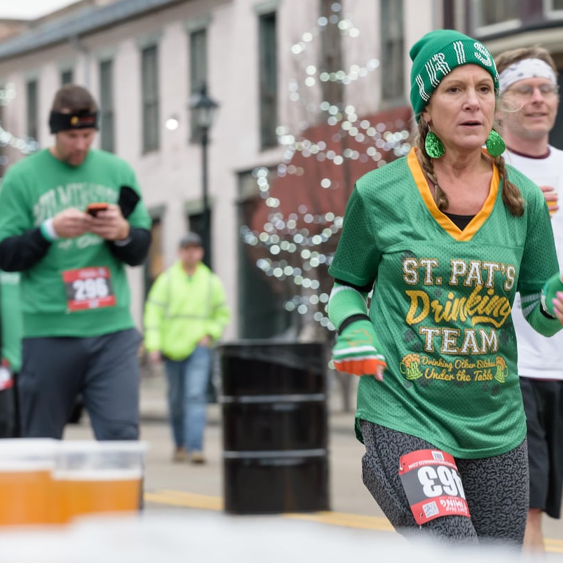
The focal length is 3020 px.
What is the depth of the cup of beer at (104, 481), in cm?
306.1
